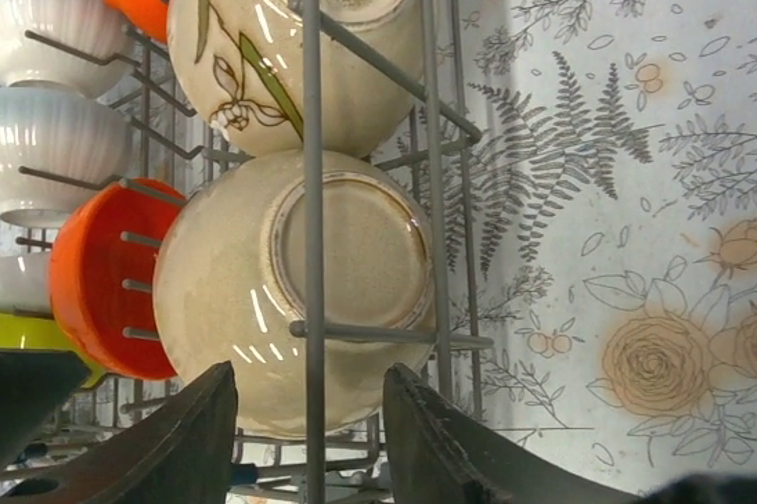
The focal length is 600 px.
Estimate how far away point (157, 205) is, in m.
0.322
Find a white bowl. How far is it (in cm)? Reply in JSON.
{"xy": [39, 129], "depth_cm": 35.0}
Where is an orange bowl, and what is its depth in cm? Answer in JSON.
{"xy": [100, 309], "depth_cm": 29.0}
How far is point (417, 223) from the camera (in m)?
0.206
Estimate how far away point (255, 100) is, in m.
0.226
